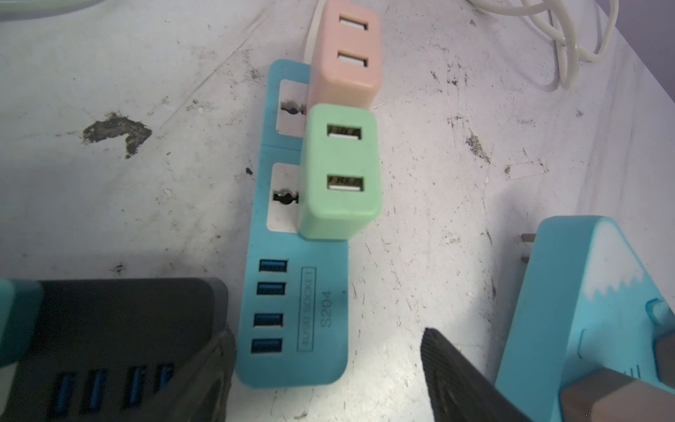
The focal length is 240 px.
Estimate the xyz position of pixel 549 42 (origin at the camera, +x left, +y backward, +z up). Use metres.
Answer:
(-0.253, -0.275, 0.180)

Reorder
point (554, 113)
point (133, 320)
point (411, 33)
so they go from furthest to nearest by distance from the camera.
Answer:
point (554, 113), point (411, 33), point (133, 320)

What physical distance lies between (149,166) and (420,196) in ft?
0.576

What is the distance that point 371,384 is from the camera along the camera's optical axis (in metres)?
0.135

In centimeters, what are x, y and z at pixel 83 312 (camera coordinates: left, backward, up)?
(9.4, -8.9, -3.7)

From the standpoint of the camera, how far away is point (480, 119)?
214 millimetres

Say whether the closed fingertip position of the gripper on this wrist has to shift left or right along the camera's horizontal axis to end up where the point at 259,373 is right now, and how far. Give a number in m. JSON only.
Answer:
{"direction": "left", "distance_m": 0.029}

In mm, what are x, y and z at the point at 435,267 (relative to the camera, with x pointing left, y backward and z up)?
(-71, -164, -39)

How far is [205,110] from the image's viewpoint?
0.502 feet

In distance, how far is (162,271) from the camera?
0.125 m

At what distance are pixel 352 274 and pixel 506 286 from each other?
0.393ft

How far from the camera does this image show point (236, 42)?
171 mm

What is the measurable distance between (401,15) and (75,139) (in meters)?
0.264

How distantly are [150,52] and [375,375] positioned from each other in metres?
0.234

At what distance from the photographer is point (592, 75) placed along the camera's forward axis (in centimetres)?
27.9

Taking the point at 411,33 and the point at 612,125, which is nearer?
the point at 411,33

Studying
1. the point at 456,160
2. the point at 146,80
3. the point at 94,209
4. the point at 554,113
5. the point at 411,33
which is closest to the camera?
the point at 94,209

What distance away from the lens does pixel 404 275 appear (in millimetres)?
157

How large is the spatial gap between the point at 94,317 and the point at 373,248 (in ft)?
0.447

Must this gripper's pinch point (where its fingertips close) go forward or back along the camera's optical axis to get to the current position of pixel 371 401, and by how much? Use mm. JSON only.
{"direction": "forward", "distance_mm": 39}

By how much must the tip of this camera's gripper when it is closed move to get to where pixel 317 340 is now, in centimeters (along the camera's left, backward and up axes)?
(0.6, -1.2, -0.5)

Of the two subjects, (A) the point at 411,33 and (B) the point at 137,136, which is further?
(A) the point at 411,33

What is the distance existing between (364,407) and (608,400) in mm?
115

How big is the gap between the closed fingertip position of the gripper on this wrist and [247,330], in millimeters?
36

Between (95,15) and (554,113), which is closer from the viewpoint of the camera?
(95,15)

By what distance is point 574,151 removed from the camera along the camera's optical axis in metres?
0.235

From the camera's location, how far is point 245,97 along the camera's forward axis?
162mm
